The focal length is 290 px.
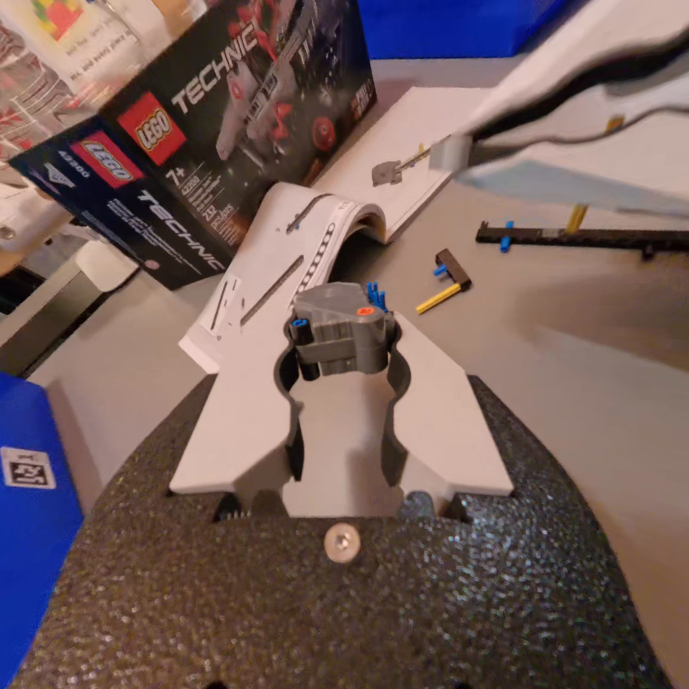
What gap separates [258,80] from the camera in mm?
231

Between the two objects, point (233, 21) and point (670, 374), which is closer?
point (670, 374)

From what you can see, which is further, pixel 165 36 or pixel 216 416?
pixel 165 36

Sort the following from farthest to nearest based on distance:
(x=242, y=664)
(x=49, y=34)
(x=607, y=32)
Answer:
(x=49, y=34) > (x=607, y=32) > (x=242, y=664)

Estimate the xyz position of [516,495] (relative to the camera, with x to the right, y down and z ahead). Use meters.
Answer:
(0.037, 0.032, 0.061)

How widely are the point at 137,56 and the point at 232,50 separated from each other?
11.5 cm

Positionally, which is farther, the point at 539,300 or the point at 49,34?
the point at 49,34

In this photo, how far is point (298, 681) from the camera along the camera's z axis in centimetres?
3.7

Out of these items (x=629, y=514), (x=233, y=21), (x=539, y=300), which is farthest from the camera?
(x=233, y=21)

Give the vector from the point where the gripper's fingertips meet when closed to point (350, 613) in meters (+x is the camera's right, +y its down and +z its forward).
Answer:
(0.001, 0.054, -0.110)

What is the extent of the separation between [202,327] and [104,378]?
117mm

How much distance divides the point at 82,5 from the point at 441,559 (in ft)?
1.447

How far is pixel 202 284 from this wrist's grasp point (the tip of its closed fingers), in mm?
212

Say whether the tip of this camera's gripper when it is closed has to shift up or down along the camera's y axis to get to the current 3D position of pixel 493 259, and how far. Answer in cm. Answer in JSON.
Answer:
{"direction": "up", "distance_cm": 4.4}

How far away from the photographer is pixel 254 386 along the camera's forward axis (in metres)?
0.089

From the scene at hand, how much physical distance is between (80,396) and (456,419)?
355 millimetres

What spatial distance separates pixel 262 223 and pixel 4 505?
0.265 m

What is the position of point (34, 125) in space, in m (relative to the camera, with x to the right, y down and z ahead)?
(-0.259, -0.183, 0.242)

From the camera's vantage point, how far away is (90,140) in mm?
183

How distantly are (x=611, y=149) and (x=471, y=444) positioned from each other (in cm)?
8.4

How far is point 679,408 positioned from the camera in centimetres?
13.3

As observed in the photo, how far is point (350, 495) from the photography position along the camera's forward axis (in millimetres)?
163

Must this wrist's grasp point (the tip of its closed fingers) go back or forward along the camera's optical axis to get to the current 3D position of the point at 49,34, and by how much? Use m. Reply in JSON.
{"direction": "forward", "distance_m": 0.084}

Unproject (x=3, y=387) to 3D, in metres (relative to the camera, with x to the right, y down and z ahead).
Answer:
(-0.313, 0.039, 0.265)

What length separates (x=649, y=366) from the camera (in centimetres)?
14.3

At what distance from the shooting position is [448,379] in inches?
3.63

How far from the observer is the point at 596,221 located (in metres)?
0.186
